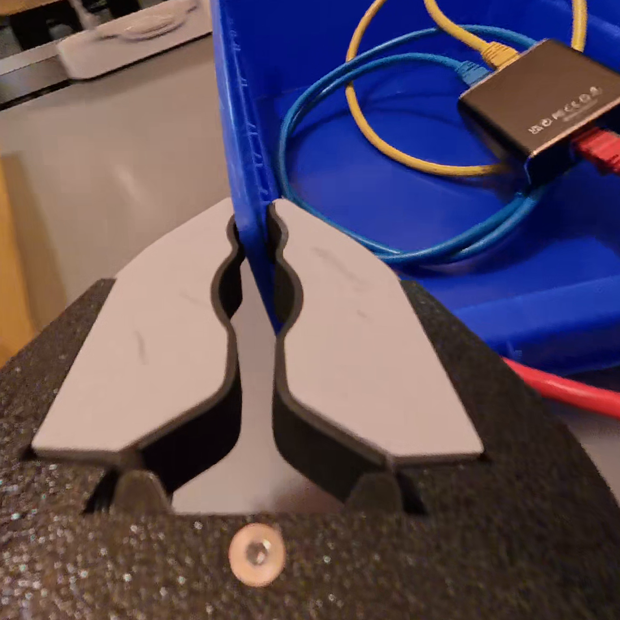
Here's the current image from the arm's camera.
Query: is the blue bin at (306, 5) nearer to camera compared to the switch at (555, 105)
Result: No.
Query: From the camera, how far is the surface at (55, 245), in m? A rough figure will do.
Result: ~0.27 metres.
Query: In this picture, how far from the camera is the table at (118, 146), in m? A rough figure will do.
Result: ~0.33 metres.
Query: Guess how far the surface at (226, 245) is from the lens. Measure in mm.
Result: ~102 millimetres.
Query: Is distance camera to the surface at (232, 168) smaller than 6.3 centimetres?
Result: No.
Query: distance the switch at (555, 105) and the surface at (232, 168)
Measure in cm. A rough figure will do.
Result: ~15 centimetres.
